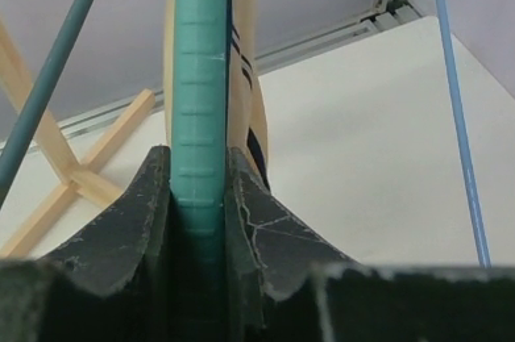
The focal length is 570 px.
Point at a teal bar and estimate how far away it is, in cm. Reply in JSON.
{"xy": [198, 315], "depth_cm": 10.3}
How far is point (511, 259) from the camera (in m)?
0.518
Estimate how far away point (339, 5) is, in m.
0.765
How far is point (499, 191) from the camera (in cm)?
56.0
